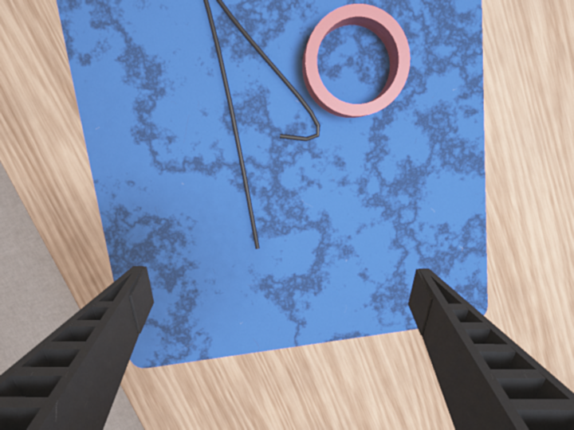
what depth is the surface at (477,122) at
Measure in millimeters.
Depth: 385 millimeters.
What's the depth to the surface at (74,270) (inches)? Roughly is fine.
About 15 inches.
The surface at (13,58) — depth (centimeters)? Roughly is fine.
That's 34 centimeters.
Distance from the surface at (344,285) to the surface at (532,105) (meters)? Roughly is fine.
About 0.27 meters.
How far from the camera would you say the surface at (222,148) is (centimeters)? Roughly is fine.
About 37 centimeters from the camera.
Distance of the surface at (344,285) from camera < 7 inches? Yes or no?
No
